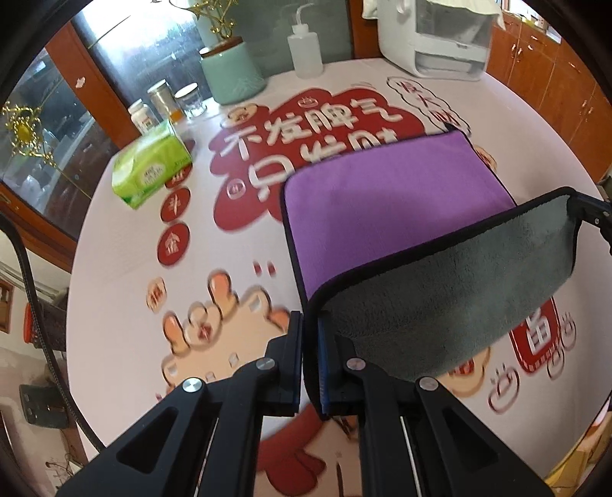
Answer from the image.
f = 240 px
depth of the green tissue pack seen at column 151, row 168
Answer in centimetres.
roughly 28.6 cm

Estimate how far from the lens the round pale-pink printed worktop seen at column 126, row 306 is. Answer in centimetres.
roughly 24.5 cm

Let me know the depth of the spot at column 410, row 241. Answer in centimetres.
roughly 21.2 cm

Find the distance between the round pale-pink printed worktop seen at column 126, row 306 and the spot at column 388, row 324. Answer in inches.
roughly 12.3 in

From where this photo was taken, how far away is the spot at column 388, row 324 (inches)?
roughly 5.2 in

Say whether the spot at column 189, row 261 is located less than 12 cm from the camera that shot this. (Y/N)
N

